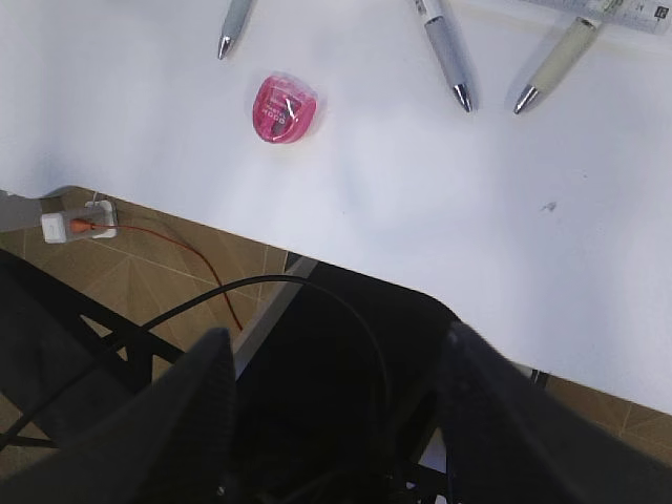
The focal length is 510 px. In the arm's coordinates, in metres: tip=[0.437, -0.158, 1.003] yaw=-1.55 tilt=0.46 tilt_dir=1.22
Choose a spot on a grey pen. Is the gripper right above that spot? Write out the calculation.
Grey pen: at (232, 21)
Where the gripper would land: (476, 190)
Error right in the image: about -0.166 m
Error up in the image: about 0.100 m
Image right, in the arm's axes = (cos(yaw), sin(yaw)) = (cos(-1.55), sin(-1.55)) = (0.021, -1.000)
Image up, in the arm's axes = (-sin(yaw), cos(yaw)) = (1.000, 0.021)
Move = error right * image right + error up * image up = -0.166 * (0.021, -1.000) + 0.100 * (1.000, 0.021) = (0.097, 0.168) m
Goal = tip + move = (0.437, -0.158) + (0.097, 0.168) = (0.534, 0.010) m
Length of the move = sqrt(0.097^2 + 0.168^2) = 0.194 m
Lined up (within 0.02 m)? 0.194 >= 0.02, so no
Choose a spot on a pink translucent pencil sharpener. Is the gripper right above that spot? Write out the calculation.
Pink translucent pencil sharpener: at (286, 104)
Where the gripper would land: (476, 190)
Error right in the image: about -0.120 m
Error up in the image: about 0.049 m
Image right, in the arm's axes = (cos(yaw), sin(yaw)) = (cos(-1.55), sin(-1.55)) = (0.021, -1.000)
Image up, in the arm's axes = (-sin(yaw), cos(yaw)) = (1.000, 0.021)
Move = error right * image right + error up * image up = -0.120 * (0.021, -1.000) + 0.049 * (1.000, 0.021) = (0.046, 0.121) m
Goal = tip + move = (0.437, -0.158) + (0.046, 0.121) = (0.483, -0.037) m
Length of the move = sqrt(0.046^2 + 0.121^2) = 0.129 m
Lined up (within 0.02 m)? 0.129 >= 0.02, so no
